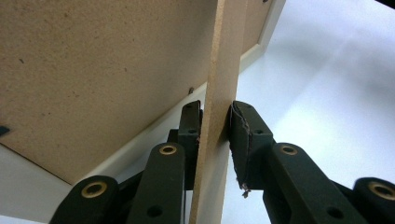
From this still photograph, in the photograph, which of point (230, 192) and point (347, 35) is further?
point (347, 35)

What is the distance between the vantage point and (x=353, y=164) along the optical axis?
0.184m

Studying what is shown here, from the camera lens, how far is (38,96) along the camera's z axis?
8.8cm

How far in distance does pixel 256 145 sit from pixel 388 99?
0.837 ft

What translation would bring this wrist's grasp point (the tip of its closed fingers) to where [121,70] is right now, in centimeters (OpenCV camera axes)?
(-5.3, -2.6, 0.3)

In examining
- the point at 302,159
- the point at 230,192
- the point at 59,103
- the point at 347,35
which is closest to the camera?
the point at 302,159

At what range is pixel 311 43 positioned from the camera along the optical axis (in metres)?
0.271

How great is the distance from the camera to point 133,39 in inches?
4.32

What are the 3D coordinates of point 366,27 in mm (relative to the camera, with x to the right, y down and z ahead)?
(258, -129, 306)

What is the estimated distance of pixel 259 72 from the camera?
0.233 meters

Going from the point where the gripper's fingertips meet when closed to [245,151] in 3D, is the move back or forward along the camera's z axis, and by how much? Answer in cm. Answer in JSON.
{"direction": "back", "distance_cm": 3.3}

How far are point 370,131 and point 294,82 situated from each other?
3.52 inches

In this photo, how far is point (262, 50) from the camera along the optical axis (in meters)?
0.246

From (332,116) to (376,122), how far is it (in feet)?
0.161

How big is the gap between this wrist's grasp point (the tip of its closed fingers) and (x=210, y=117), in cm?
4.1

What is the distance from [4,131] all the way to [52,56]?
0.038 meters

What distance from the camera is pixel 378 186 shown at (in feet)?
0.191

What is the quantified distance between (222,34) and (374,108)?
23.9cm

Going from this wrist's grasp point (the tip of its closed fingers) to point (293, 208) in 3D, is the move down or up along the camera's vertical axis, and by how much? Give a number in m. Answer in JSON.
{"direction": "down", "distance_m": 0.024}

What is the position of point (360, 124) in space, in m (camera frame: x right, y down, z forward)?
(0.170, 0.013, 0.209)

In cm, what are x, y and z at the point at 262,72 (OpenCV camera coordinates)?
(7.5, -4.6, 23.3)

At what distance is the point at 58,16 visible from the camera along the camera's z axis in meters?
0.078

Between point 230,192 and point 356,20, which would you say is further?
point 356,20

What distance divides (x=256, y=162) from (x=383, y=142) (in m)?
0.203

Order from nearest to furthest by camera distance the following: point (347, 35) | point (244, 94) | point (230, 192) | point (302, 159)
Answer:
1. point (302, 159)
2. point (230, 192)
3. point (244, 94)
4. point (347, 35)

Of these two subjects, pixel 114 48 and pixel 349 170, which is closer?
pixel 114 48

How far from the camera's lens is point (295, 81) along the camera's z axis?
23.1 centimetres
